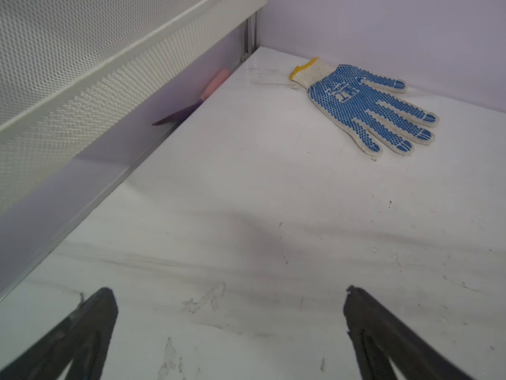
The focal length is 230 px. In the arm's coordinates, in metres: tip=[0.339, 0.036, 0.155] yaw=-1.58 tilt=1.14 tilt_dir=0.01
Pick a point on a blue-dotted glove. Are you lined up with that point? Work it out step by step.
Blue-dotted glove: at (362, 109)
Where the gripper would land if lowered straight down: (242, 336)
Error right in the picture ≈ 0.188 m
Error up in the picture ≈ 0.264 m
Picture right, in the arm's axes = (cos(yaw), sin(yaw)) = (cos(-1.58), sin(-1.58)) = (-0.009, -1.000)
Picture up, in the arm's axes = (-sin(yaw), cos(yaw)) = (1.000, -0.009)
Move = error right × picture right + error up × picture up = 0.188 × (-0.009, -1.000) + 0.264 × (1.000, -0.009) = (0.262, -0.190) m
Target = tip + move = (0.339, 0.036) + (0.262, -0.190) = (0.601, -0.154) m
Distance to move = √(0.262² + (-0.190)²) = 0.324 m
Lined up (within 0.02 m)? 0.324 ≥ 0.02, so no
